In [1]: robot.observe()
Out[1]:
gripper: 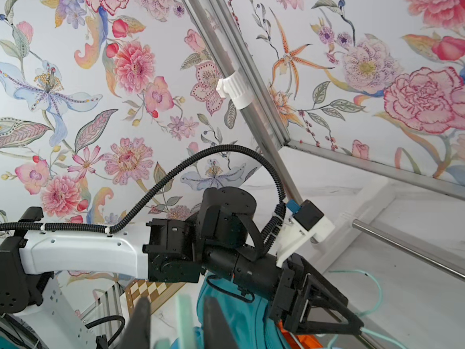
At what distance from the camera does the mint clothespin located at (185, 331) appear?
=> 80 millimetres
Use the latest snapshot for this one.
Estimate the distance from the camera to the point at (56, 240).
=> 324 millimetres
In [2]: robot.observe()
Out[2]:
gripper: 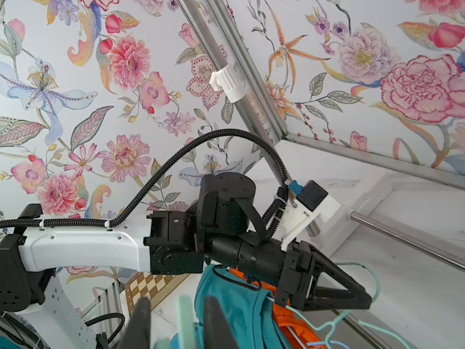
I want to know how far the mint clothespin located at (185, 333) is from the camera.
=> 79 millimetres
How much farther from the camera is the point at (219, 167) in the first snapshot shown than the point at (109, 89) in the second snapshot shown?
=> 249 millimetres
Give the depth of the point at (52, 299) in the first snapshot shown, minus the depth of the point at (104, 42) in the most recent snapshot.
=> -286 millimetres
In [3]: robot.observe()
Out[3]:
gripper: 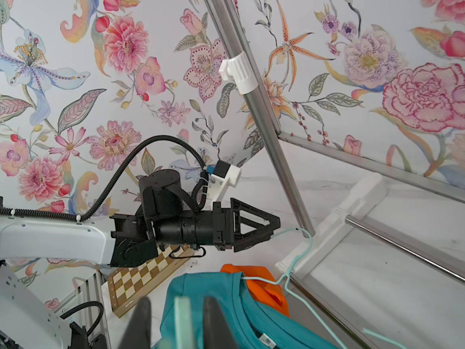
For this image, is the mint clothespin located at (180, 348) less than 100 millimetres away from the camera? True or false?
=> True
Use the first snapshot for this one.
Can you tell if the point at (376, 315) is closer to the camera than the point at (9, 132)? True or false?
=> True
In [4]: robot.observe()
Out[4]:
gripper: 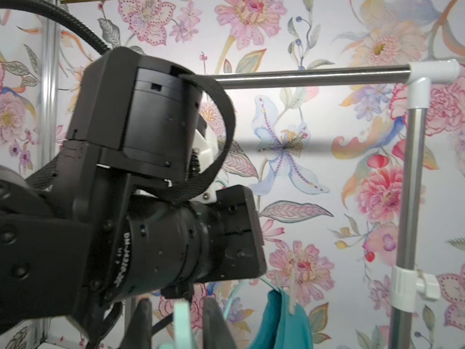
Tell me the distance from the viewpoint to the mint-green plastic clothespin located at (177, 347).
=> 74 millimetres
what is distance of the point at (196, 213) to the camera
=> 186 millimetres
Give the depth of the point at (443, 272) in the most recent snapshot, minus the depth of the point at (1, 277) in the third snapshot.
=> 380 millimetres
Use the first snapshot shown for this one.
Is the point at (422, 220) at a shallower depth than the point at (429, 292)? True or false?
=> False
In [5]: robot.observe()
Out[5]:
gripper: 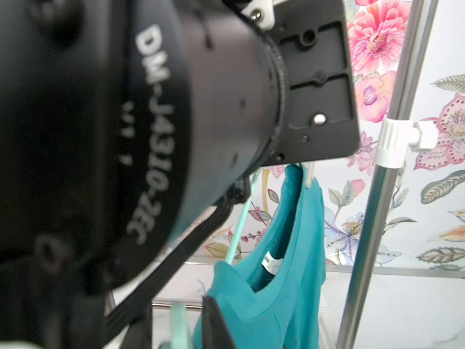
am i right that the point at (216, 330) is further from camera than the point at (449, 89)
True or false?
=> False
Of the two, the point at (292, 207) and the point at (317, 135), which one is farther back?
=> The point at (292, 207)
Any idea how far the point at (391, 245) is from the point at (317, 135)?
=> 748 millimetres
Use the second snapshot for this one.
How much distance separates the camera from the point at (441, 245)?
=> 519 millimetres
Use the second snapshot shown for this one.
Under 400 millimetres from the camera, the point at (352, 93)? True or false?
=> False
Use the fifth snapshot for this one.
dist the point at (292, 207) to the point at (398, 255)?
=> 621 millimetres
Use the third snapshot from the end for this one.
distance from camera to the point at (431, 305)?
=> 472 millimetres
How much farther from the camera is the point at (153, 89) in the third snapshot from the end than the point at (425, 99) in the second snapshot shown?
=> 181 millimetres
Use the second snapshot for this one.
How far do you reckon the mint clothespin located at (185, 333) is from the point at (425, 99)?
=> 619 millimetres
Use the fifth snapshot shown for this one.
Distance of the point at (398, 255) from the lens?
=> 780 millimetres
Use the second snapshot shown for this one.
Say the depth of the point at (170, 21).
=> 736 millimetres
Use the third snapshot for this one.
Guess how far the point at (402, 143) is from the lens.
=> 647 millimetres
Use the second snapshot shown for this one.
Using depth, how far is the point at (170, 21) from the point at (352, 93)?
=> 505 millimetres
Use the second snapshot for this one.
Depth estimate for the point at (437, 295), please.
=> 474 millimetres
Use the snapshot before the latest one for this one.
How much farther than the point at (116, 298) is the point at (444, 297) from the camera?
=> 590 millimetres
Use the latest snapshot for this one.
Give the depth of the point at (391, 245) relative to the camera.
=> 768 millimetres
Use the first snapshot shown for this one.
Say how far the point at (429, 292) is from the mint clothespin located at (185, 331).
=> 527 millimetres
